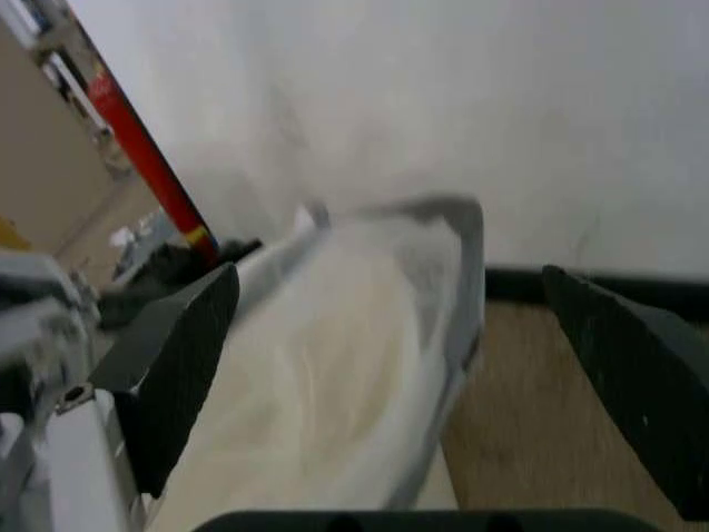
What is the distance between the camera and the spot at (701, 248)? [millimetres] 372 millimetres
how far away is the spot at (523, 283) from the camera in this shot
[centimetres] 50.3 centimetres
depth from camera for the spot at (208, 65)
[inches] 23.0 inches
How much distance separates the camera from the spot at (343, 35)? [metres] 0.438 metres
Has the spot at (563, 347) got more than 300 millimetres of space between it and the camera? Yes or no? Yes
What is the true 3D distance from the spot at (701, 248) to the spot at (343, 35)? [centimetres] 42.6 centimetres
